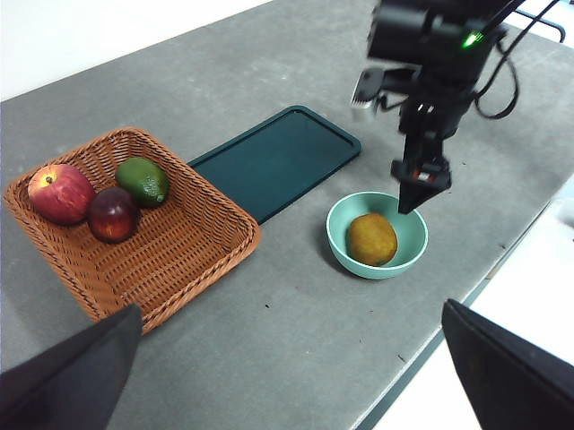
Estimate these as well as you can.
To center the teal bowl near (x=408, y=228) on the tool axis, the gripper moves 14 centimeters right and 13 centimeters down.
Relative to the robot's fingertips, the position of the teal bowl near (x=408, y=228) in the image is higher.
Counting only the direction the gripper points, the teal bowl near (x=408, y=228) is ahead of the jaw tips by 37 centimeters.
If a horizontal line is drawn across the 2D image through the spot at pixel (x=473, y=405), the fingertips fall above it.
